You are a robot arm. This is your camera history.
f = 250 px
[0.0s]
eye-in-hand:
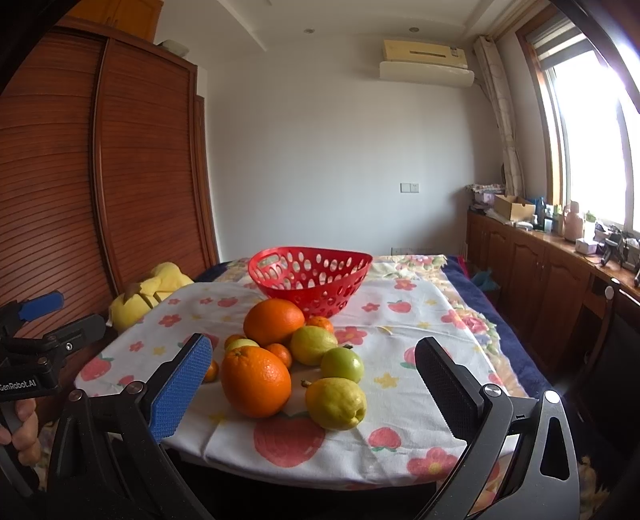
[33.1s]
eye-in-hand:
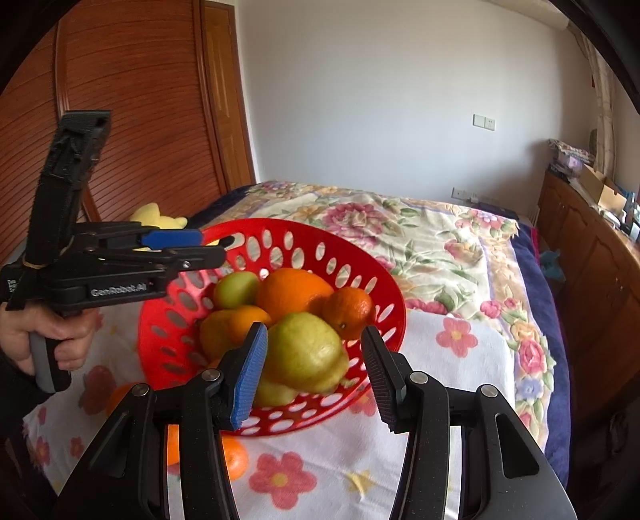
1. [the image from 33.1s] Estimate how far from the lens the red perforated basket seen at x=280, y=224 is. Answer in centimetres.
29 cm
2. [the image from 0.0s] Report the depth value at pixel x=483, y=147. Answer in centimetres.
170 cm
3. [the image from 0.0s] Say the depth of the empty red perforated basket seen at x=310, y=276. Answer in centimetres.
57 cm
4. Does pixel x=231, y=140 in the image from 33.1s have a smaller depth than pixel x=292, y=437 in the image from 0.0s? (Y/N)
N
